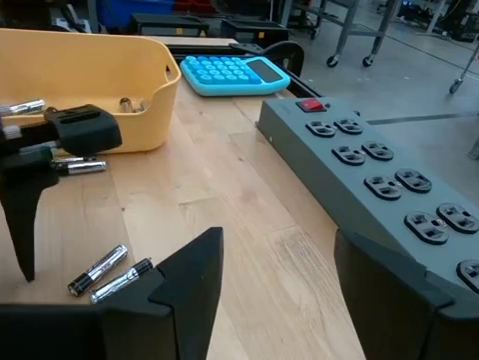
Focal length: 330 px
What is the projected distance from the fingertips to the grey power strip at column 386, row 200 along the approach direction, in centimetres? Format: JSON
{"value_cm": 15.0}
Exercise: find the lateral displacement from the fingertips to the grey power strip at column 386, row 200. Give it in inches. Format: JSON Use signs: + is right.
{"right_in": 4.0}
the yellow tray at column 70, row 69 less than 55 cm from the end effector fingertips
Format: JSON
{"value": true}
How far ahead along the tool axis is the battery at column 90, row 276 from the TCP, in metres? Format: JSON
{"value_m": 0.079}
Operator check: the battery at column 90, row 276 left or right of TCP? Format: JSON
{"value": "left"}
